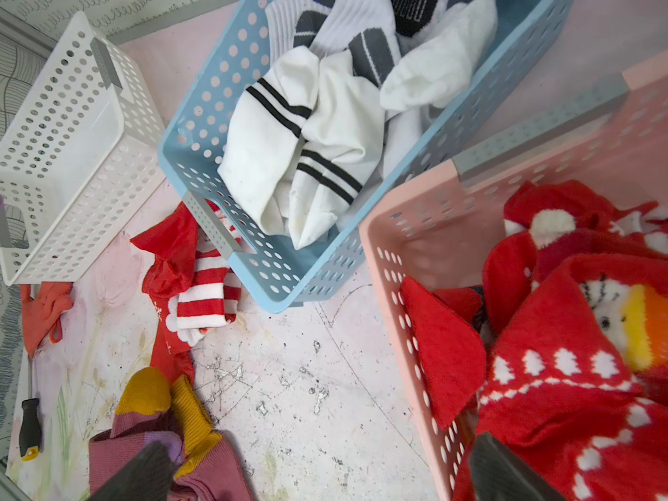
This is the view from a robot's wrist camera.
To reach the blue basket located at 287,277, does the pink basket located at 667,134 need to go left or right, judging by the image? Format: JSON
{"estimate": "left"}

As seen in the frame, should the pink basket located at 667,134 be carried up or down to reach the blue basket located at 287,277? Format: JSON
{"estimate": "down"}

